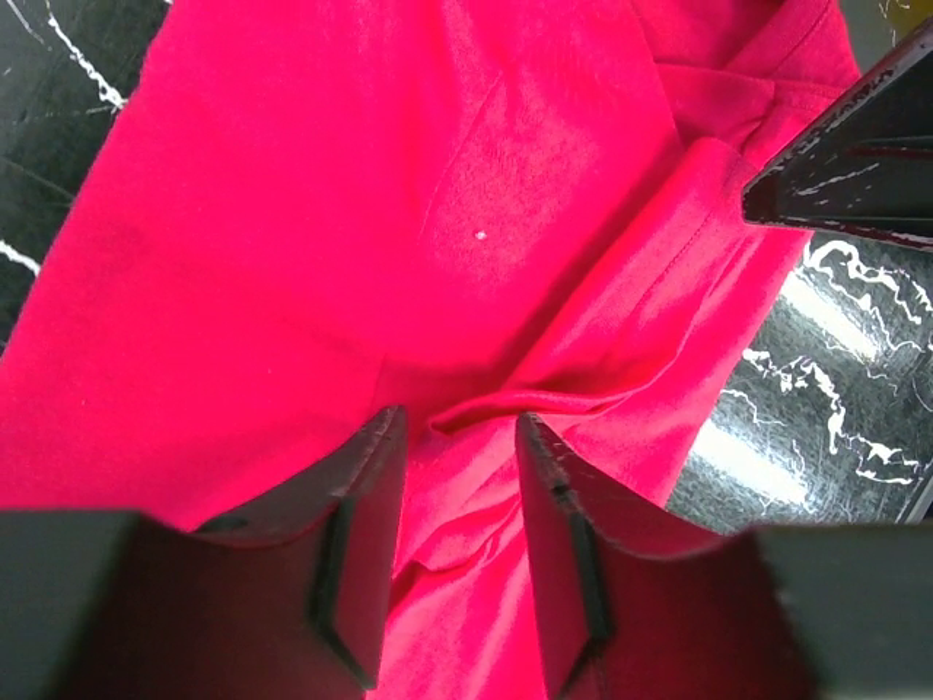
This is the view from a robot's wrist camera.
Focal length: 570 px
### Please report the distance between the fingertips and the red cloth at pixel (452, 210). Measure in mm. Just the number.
66

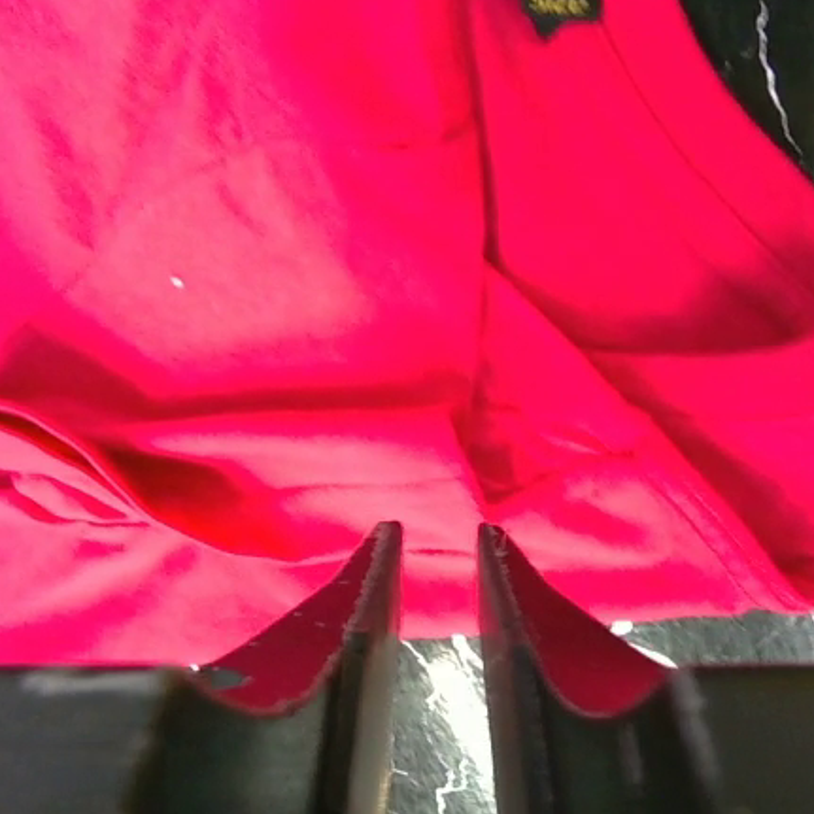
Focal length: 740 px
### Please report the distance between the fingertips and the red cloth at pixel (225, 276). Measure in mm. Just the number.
86

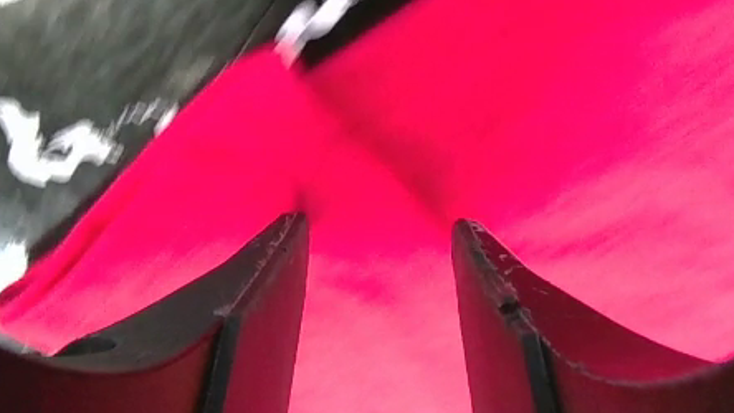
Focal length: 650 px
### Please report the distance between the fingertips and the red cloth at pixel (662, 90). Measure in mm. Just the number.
74

